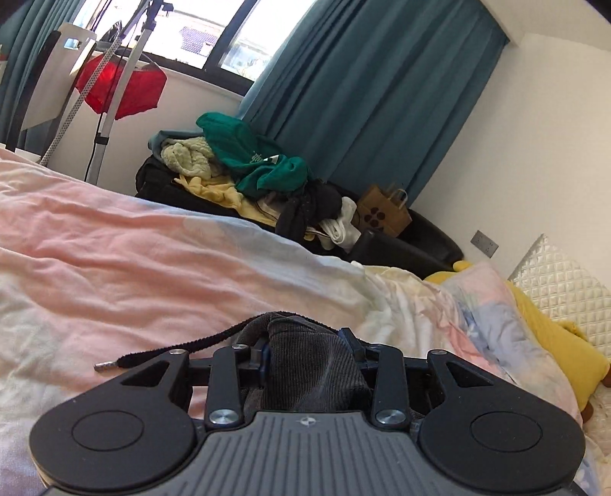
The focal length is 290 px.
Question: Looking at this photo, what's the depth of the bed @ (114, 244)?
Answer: 10.7 in.

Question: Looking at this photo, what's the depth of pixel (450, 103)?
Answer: 57.2 in.

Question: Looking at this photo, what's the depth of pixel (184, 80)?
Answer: 43.5 in.

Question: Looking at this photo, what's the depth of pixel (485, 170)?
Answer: 54.4 in.

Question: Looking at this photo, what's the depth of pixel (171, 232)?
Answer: 13.3 in.

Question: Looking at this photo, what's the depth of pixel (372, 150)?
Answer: 61.2 in.

